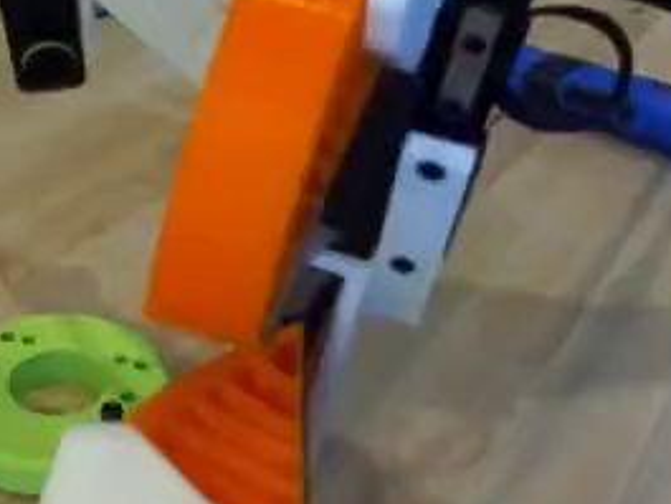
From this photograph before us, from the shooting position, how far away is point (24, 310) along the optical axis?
420 millimetres

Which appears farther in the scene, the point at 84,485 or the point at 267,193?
the point at 267,193

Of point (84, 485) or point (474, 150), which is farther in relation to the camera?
point (474, 150)

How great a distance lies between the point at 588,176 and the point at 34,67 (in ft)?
1.275

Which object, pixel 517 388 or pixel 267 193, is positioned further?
pixel 517 388

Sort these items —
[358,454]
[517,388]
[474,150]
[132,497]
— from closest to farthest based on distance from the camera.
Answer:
[132,497] → [474,150] → [358,454] → [517,388]

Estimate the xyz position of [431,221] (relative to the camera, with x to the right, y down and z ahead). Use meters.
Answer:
(0.024, -0.008, 0.237)

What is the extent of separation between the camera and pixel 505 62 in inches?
8.76

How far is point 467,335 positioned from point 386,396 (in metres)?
0.066

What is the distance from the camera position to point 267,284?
139 mm

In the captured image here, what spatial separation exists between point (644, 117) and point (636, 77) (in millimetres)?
32

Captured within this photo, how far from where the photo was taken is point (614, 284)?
51.2 centimetres

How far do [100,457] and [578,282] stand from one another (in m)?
0.425

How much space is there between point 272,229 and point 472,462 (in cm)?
27.6

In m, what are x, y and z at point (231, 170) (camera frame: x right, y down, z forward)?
(-0.015, -0.012, 0.135)

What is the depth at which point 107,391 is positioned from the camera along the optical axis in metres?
0.368

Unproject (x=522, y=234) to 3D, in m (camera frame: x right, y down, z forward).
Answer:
(0.109, -0.010, 0.542)

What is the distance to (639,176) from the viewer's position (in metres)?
0.624

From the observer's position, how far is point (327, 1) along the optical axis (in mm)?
134

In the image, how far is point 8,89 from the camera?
587mm

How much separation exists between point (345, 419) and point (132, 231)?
0.540 feet

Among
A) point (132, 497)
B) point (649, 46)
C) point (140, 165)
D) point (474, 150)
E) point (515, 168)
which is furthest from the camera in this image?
point (649, 46)

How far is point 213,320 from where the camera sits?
0.464ft
